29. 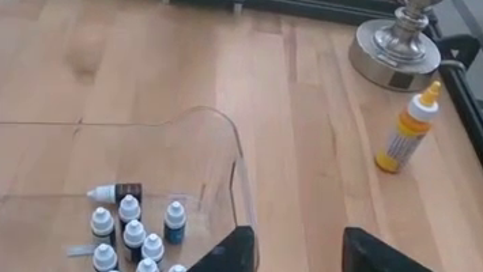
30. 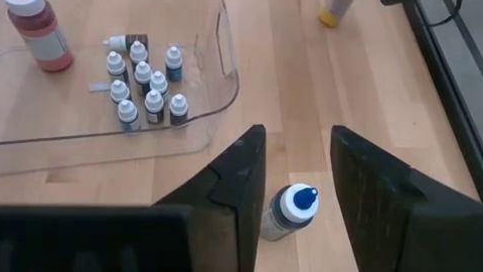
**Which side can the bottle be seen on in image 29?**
right

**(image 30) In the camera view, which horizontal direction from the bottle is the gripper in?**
right

